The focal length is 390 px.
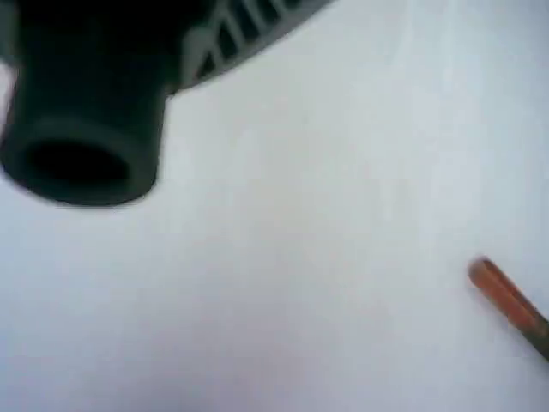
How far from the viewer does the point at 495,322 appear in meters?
0.246

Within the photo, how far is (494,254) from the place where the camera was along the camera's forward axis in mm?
245

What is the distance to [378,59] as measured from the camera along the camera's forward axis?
0.257 metres

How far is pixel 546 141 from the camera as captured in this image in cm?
24.1

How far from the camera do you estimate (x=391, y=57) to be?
256mm

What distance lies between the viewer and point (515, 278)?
24.4 centimetres

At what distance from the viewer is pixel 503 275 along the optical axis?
244 mm

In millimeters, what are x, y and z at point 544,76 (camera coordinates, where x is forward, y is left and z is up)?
(241, -170, 76)

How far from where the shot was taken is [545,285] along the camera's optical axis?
24.0 centimetres

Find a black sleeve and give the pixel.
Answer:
[81,138]
